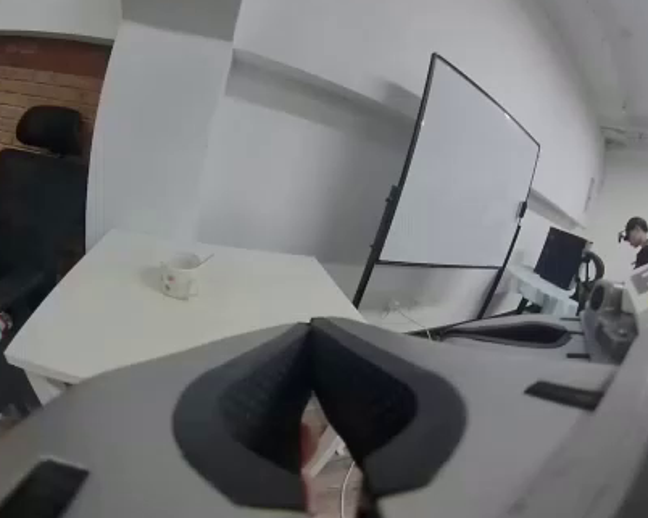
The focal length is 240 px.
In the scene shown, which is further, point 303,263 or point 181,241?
point 303,263

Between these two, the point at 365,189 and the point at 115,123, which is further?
the point at 365,189

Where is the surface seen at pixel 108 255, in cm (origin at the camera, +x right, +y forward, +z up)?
(-58.0, 52.2, -1.8)

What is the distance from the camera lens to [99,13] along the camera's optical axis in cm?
33.6

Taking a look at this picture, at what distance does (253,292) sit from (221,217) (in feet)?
1.584

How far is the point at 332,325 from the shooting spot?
0.104 m

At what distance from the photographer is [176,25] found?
44.2 cm

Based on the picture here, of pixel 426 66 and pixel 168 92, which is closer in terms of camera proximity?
pixel 168 92

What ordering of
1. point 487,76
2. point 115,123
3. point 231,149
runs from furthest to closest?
1. point 487,76
2. point 231,149
3. point 115,123

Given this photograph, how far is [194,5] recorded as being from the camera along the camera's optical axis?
400mm

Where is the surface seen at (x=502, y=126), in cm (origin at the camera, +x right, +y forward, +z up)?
(94.7, 101.0, 62.6)

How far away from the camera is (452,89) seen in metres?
0.802

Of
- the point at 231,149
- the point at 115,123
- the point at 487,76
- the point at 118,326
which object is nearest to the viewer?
the point at 118,326

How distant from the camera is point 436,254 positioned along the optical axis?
1.152 m

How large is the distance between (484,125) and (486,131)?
34 mm

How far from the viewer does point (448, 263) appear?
123.2 centimetres

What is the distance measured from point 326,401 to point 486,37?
182.2 centimetres

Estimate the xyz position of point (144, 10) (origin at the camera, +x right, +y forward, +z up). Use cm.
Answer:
(-52.6, 36.5, 72.0)

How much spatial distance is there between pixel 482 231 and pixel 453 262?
0.255 meters

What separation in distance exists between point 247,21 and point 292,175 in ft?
2.079

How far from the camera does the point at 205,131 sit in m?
0.648

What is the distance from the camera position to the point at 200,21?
454 mm

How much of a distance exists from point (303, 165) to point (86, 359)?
0.980 meters
